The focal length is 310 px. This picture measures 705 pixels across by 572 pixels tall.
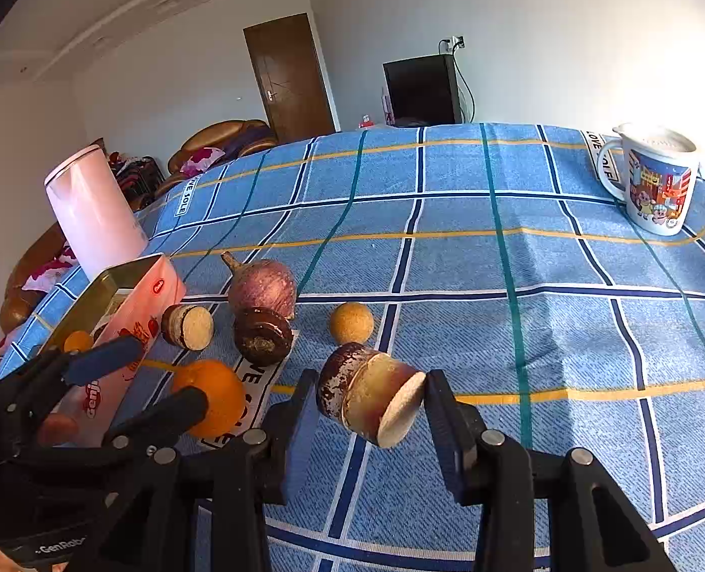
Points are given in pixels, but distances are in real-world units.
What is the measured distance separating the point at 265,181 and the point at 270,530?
0.40m

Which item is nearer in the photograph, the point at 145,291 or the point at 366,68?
the point at 145,291

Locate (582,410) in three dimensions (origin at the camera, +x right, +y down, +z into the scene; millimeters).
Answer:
(110, 59, 108)

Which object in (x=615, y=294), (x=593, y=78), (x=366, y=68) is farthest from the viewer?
(x=366, y=68)

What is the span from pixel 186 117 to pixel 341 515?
4.53m

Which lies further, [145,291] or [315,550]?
[145,291]

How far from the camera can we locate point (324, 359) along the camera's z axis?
0.18 meters

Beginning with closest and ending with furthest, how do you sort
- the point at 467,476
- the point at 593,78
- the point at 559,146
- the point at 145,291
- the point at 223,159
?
the point at 467,476
the point at 145,291
the point at 559,146
the point at 593,78
the point at 223,159

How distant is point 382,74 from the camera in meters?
2.16

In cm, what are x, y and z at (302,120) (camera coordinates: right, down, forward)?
(-73.2, -235.4, 390.8)

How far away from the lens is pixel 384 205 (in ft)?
1.05

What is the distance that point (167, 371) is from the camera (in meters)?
0.20

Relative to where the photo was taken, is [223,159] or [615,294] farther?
[223,159]

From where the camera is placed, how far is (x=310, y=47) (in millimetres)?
3324

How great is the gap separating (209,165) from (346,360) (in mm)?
3545

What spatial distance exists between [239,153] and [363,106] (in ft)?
4.67

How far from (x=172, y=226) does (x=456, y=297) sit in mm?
466

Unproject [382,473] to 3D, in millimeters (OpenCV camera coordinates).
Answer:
(13, 84, 120)

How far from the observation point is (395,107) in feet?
6.12

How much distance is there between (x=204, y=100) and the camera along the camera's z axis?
3227 millimetres

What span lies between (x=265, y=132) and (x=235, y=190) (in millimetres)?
3348

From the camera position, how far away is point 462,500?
60mm

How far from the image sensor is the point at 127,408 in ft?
0.59
